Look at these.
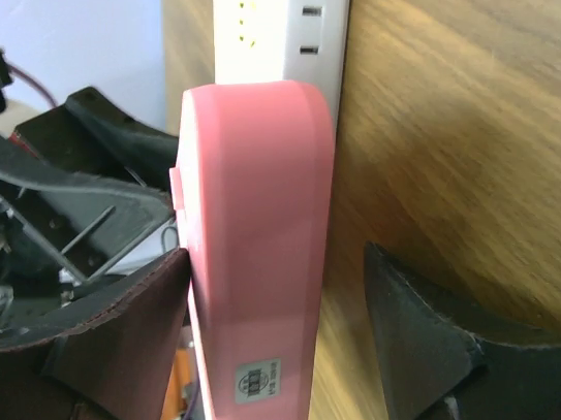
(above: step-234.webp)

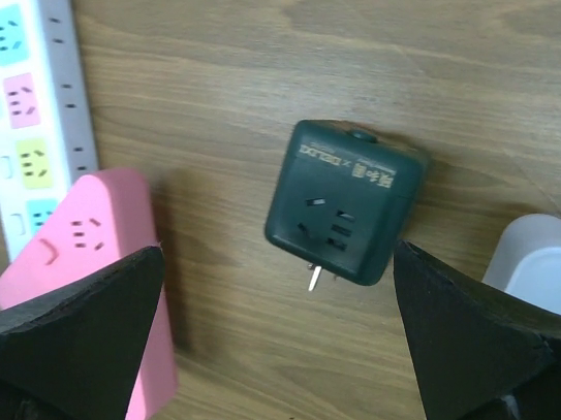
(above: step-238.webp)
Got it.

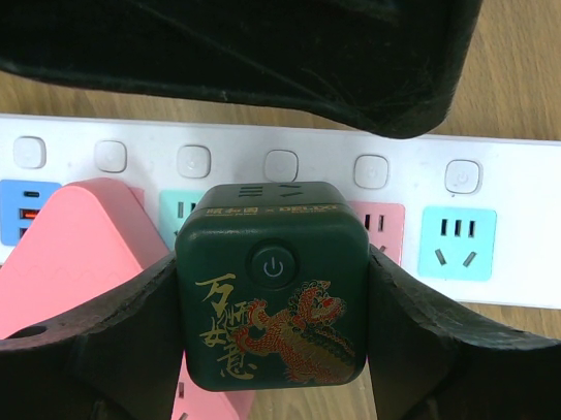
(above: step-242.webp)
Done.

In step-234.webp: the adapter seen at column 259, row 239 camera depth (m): 0.09
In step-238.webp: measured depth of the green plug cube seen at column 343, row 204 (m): 0.16
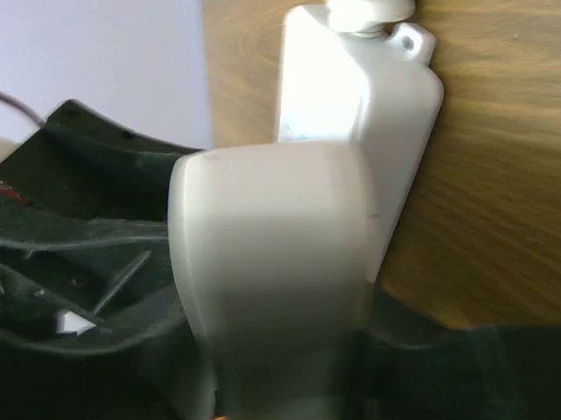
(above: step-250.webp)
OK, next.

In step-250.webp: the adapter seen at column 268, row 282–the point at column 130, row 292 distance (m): 0.14
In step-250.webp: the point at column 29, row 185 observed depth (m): 0.21
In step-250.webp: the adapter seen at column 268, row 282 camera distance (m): 0.07
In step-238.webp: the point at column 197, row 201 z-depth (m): 0.27
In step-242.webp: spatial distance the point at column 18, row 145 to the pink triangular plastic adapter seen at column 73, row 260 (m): 0.07
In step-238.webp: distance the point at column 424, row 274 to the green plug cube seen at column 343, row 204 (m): 0.06
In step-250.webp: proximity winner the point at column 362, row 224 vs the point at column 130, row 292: point at column 362, row 224
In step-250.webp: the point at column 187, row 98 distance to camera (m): 0.69
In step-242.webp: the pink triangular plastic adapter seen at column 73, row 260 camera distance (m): 0.18
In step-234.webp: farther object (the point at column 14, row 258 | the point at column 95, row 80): point at column 95, row 80
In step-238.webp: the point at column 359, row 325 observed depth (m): 0.23
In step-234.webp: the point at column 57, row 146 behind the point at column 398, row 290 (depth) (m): 0.16
